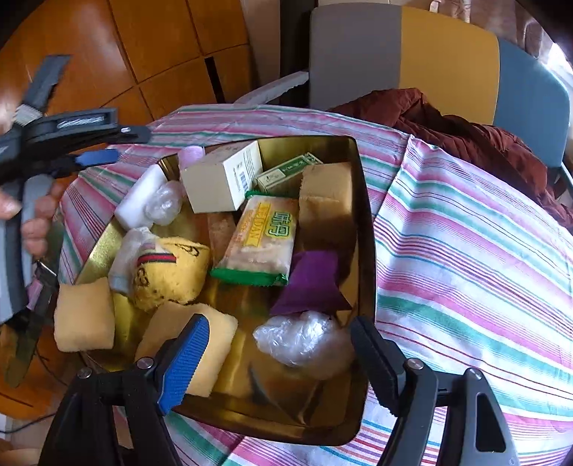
**Question:** Which object lies further away from the lens, the point at (326, 375) or the point at (115, 138)?
**Answer:** the point at (115, 138)

**Question:** Tell me if the point at (437, 283) is nearer to the camera than 9 cm. True or false?
**Answer:** false

**Question:** How far from the camera would you say the point at (242, 335) is? I need it in centimeters. No need to be exact.
**Answer:** 17 cm

